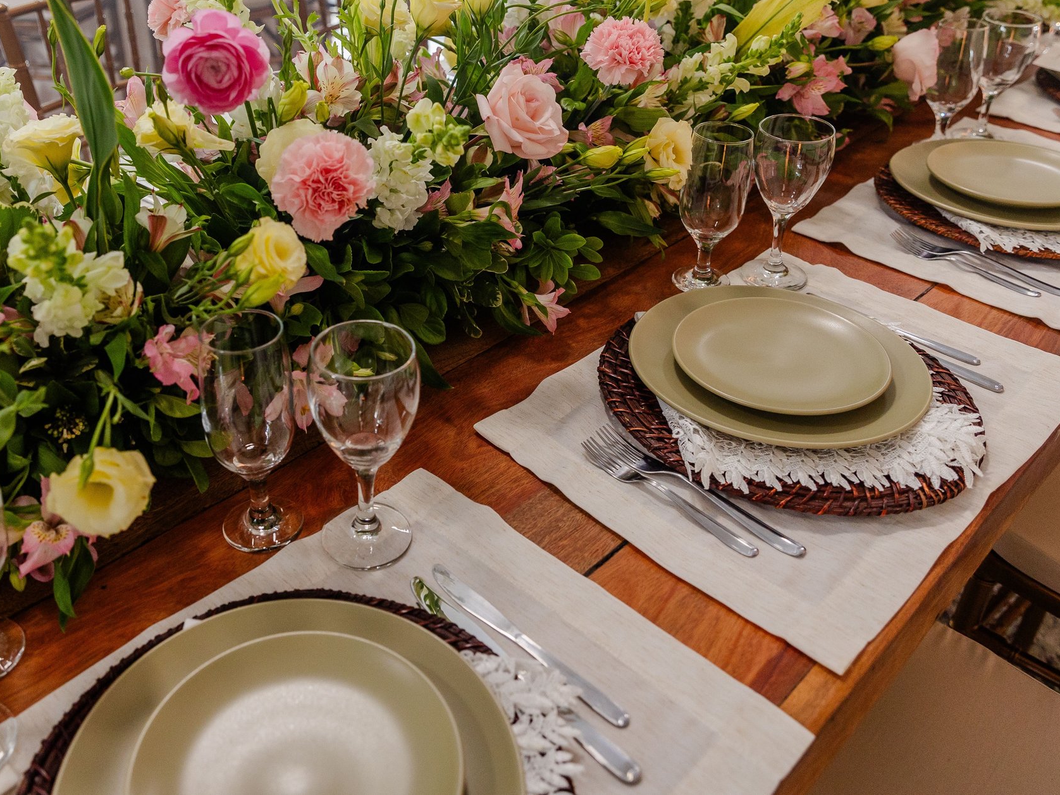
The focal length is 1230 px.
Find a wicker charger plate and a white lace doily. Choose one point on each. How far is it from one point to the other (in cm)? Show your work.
Wicker charger plate: pixel (795, 496), depth ≈ 94.9 cm
White lace doily: pixel (839, 467), depth ≈ 97.7 cm
Difference across the image ≈ 4.7 cm
Depth difference = 97.7 - 94.9 = 2.8 cm
Straight-line distance = √(difference across the image² + depth difference²) = √(4.7² + 2.8²) = 5.5 cm
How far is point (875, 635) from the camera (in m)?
0.853
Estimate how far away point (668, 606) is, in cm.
87.9
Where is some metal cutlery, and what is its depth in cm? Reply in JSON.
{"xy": [661, 470], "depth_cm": 99.1}
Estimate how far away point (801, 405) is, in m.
1.013
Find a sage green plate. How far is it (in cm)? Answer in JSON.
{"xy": [765, 422], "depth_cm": 101.0}
